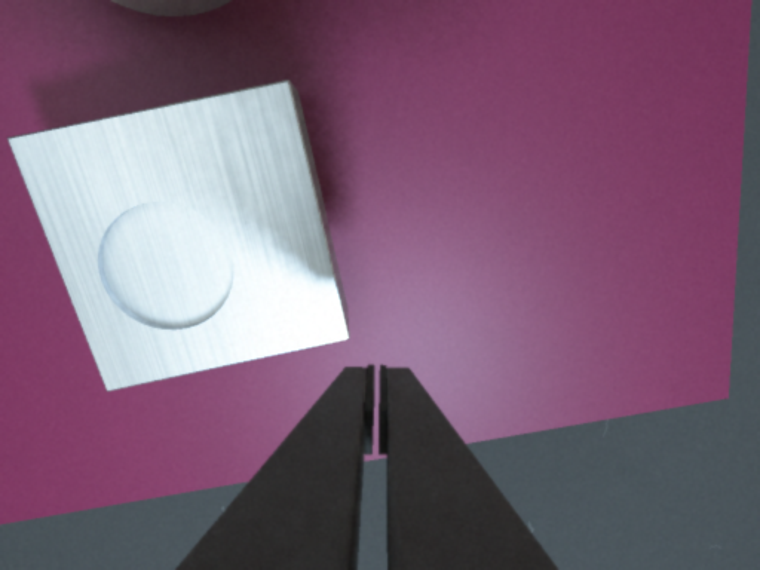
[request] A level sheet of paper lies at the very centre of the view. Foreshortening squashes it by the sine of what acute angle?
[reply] Around 74°
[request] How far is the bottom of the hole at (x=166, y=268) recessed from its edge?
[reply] Around 3 mm
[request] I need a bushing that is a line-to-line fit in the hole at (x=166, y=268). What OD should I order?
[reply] Around 36 mm
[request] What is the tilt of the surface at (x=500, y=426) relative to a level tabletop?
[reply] Around 0°
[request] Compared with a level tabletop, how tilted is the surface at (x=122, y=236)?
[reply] Around 0°
